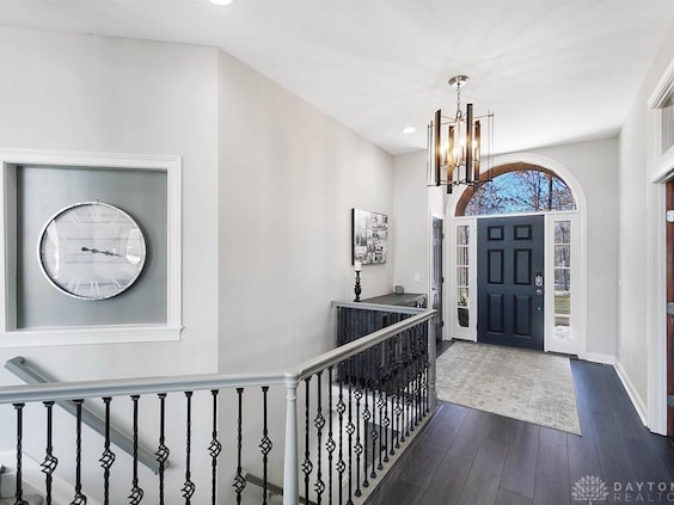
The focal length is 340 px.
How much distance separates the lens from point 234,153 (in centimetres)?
268

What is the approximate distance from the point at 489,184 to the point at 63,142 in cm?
540

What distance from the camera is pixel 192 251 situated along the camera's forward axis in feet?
8.19

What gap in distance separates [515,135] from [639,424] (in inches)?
131

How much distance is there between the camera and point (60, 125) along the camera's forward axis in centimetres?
227

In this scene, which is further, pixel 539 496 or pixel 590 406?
pixel 590 406

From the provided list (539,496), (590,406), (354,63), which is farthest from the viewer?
(590,406)

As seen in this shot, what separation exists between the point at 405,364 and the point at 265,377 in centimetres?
166

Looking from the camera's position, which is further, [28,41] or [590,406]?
[590,406]

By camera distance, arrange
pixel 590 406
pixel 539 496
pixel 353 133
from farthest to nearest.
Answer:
pixel 353 133, pixel 590 406, pixel 539 496

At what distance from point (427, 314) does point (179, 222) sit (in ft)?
7.19

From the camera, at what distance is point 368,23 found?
229cm

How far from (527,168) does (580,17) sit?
10.7 ft

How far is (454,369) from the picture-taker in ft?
13.9

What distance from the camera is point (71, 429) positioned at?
2.27 meters

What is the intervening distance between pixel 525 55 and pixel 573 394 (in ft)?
10.6

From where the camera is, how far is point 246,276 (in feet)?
9.17

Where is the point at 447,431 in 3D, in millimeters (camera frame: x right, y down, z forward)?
(896, 1468, 2792)

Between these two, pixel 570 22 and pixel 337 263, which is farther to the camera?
pixel 337 263

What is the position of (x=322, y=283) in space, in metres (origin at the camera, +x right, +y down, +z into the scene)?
(-0.18, 0.35, 3.75)

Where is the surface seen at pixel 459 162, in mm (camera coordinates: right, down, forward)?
(1004, -742, 2827)

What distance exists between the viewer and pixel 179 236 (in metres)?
2.46

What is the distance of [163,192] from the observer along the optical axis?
8.29 feet
